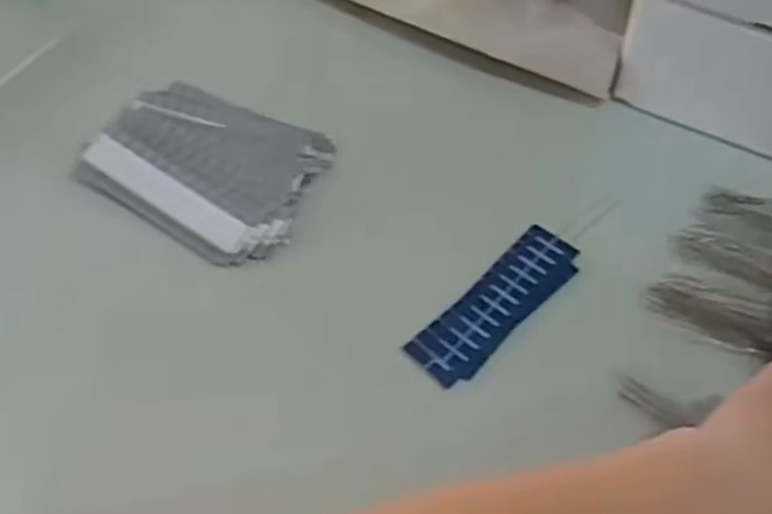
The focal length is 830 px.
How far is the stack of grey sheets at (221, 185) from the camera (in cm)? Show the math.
Endpoints: (99, 132), (288, 240)
Actual span ≈ 14.7 cm
Span in the image = √((288 − 99)² + (240 − 132)²) = 218 px
Depth = focal length × actual span / span in the image = 830 × 14.7 / 218 = 56.0 cm
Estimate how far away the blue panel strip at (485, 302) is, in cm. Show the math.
Endpoints: (425, 372), (565, 241)
Actual span ≈ 12.0 cm
Span in the image = √((565 − 425)² + (372 − 241)²) = 192 px
Depth = focal length × actual span / span in the image = 830 × 12.0 / 192 = 51.9 cm
